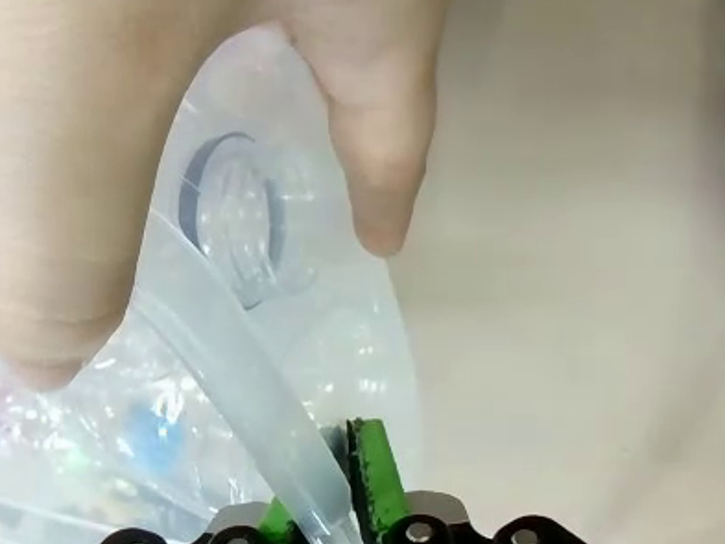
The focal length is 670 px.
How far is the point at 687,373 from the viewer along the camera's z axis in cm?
31.8

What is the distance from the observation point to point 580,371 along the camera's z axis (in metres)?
0.338

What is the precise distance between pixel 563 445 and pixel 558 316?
0.112 metres

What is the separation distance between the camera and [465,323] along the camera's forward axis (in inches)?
13.20

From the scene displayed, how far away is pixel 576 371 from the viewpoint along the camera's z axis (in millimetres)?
338

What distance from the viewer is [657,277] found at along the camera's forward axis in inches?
11.14

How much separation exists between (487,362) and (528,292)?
5.7 centimetres

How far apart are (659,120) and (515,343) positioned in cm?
14.3

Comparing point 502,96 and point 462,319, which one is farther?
point 462,319

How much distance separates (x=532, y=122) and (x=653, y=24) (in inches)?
2.45

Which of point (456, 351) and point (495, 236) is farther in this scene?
point (456, 351)

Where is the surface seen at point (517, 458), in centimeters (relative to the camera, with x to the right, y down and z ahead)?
(9.9, 11.7, 40.5)

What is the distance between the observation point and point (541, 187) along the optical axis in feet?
0.880

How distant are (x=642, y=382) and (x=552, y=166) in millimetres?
142

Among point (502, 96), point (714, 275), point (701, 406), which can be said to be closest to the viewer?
point (502, 96)

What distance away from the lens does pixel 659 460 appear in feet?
1.219

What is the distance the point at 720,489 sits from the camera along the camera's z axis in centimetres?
37.8

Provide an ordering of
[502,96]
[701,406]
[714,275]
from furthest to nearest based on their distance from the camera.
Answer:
1. [701,406]
2. [714,275]
3. [502,96]

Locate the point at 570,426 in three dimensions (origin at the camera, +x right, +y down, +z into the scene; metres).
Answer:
(0.122, 0.089, 0.371)

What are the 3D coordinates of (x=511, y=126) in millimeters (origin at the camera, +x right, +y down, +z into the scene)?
(58, -57, 253)

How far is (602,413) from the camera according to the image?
35.6cm

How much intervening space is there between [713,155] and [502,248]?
102 mm

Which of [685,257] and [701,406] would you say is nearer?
[685,257]
